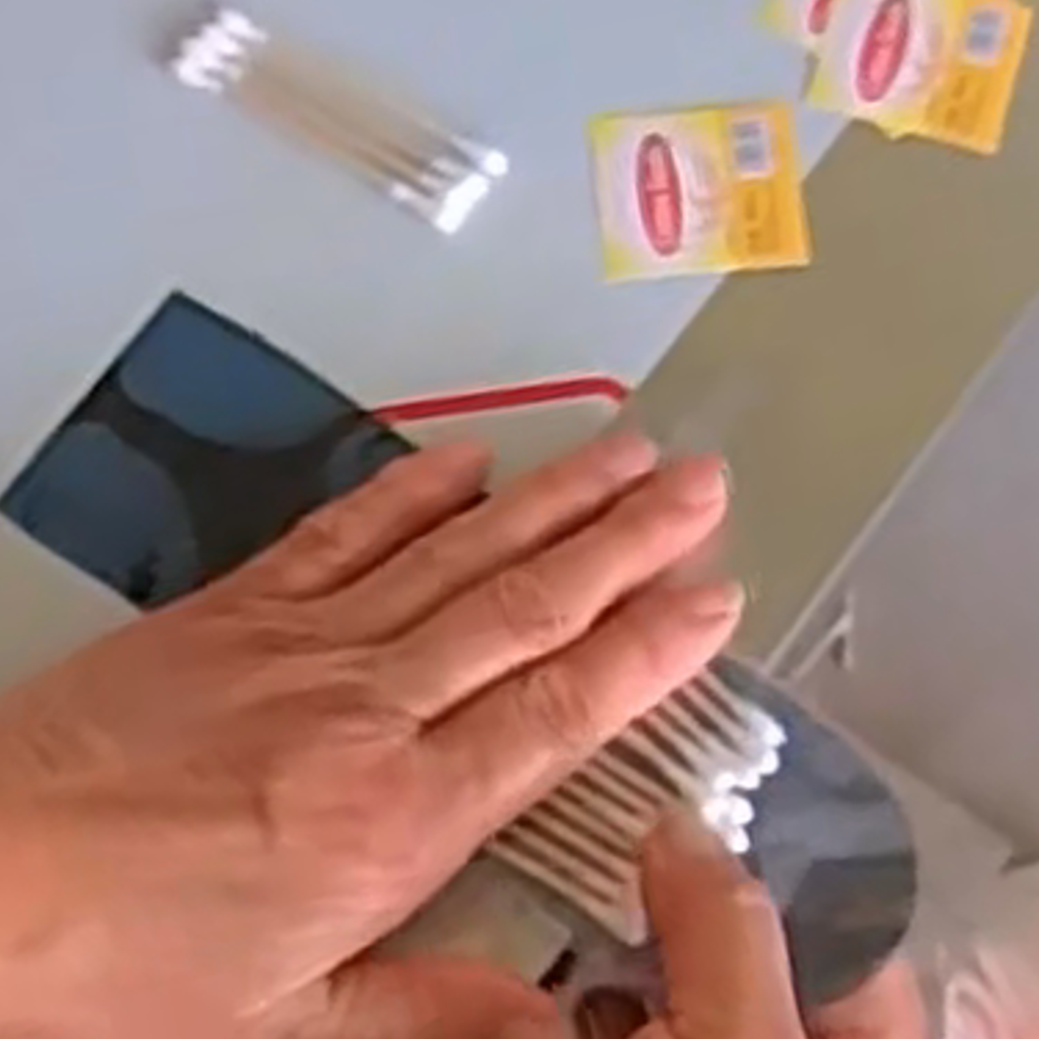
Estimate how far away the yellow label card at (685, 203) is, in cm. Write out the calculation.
Opposite edges: (593, 196), (805, 196)
Real size ≈ 4.6 cm
Apparent size = 805 - 593 = 212 px
Focal length ≈ 2110 px
Depth = focal length * real size / apparent size = 2110 * 4.6 / 212 = 45.8 cm
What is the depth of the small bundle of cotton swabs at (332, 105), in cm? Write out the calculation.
Opposite edges: (169, 24), (487, 202)
Real size ≈ 7.9 cm
Apparent size = sqrt((487 - 169)^2 + (202 - 24)^2) = 364 px
Depth = focal length * real size / apparent size = 2110 * 7.9 / 364 = 45.8 cm
